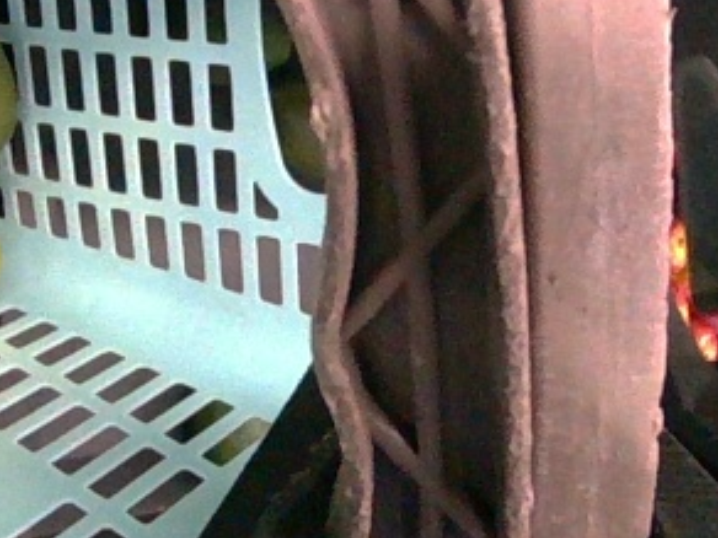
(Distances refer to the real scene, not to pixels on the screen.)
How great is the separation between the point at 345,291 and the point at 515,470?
0.69 inches

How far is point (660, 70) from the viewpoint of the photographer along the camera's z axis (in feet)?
0.23

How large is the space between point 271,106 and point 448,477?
0.23 metres

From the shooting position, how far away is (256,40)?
11.19 inches

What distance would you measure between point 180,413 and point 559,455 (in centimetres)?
23.3

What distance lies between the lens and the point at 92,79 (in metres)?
0.31

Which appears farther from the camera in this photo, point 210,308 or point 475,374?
point 210,308

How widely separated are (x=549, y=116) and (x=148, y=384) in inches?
9.93

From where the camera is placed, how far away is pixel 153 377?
309 mm

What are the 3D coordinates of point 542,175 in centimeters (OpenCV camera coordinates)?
(1.3, -0.7, 7.1)

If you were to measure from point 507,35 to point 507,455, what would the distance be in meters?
0.03

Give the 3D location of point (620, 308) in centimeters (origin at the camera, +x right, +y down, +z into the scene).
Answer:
(1.9, 0.3, 7.3)

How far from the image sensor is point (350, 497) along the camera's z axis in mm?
73

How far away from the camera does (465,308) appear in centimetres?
7.4

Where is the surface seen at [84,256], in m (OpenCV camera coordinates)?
(-0.095, -0.005, 0.342)

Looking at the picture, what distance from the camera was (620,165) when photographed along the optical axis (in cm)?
7.2

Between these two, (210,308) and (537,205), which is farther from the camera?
(210,308)

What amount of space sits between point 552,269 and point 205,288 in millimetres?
261

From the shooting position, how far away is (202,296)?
1.068 ft

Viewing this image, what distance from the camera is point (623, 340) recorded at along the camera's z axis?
73 millimetres

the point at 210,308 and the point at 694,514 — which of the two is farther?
the point at 210,308
